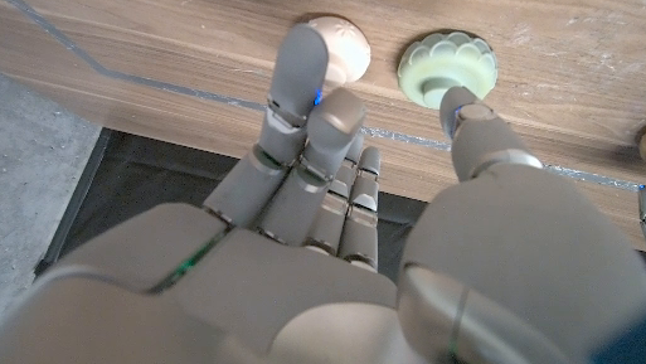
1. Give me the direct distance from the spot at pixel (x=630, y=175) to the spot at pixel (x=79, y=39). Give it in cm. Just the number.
56
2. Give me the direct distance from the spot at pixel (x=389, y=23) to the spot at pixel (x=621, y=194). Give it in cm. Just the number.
35
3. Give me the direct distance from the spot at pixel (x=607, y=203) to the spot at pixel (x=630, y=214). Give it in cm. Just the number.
6
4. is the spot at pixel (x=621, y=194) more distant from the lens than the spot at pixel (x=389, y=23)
Yes
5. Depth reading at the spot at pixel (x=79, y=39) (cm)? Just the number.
29
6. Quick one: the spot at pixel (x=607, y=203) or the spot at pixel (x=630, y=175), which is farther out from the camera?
spot at pixel (x=607, y=203)
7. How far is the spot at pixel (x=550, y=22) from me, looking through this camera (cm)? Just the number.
14
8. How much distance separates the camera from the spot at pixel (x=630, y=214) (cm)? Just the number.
36
